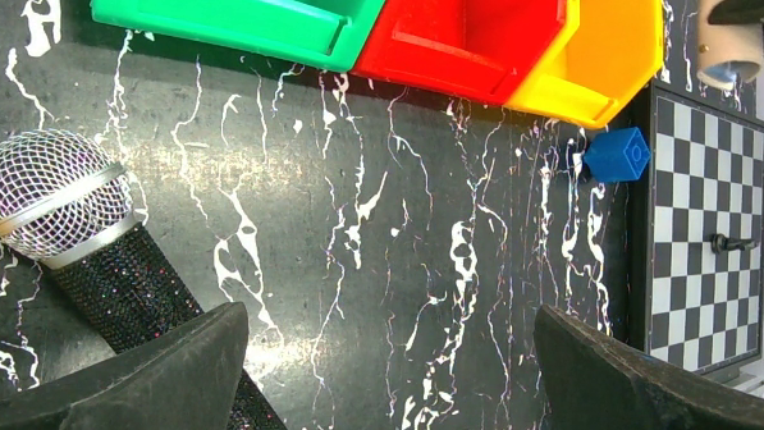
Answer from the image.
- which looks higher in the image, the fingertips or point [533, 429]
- The fingertips are higher in the image.
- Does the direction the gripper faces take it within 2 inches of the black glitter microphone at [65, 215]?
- No
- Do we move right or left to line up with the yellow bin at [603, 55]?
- Confirmed: right.
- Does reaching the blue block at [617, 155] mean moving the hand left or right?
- For the blue block at [617, 155], it's right.
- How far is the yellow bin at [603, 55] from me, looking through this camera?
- Somewhere near 15.7 inches.
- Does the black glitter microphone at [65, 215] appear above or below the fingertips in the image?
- The black glitter microphone at [65, 215] appears above the fingertips in the image.
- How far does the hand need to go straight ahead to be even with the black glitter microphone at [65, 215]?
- 1.7 inches or so.
